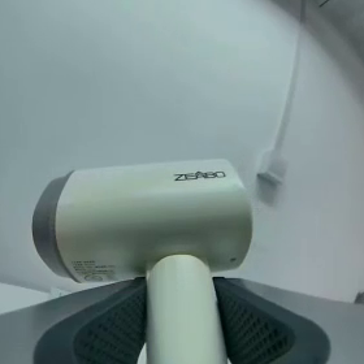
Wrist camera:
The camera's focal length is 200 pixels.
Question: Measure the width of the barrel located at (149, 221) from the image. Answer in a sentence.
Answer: The real width of the barrel located at (149, 221) is roughly 5.5cm.

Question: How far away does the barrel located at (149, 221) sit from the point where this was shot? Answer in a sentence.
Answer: Looking through the camera, the barrel located at (149, 221) is about 9.1cm away.

